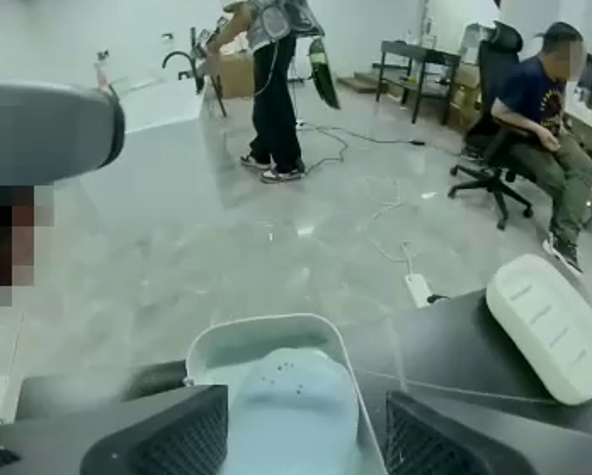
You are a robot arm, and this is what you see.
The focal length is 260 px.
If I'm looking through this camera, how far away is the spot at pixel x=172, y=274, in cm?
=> 115.0 cm
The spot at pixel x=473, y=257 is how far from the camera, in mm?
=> 1195 mm
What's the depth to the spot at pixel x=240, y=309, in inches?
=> 39.7 in
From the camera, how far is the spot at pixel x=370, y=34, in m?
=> 3.851 m
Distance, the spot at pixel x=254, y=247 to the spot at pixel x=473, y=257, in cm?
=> 115.2 cm
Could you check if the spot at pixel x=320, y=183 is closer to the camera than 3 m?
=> yes
